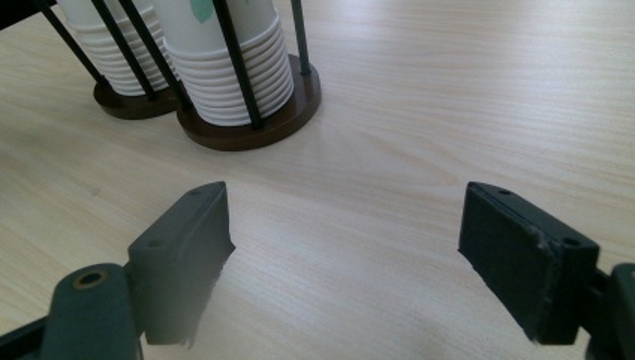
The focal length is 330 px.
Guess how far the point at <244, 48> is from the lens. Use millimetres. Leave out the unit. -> 180
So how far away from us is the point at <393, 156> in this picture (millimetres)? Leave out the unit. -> 195
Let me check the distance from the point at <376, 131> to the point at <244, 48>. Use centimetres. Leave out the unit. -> 9.4
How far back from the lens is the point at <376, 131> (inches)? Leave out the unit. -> 8.3
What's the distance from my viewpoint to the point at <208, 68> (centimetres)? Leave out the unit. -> 18.3
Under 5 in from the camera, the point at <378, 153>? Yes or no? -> no
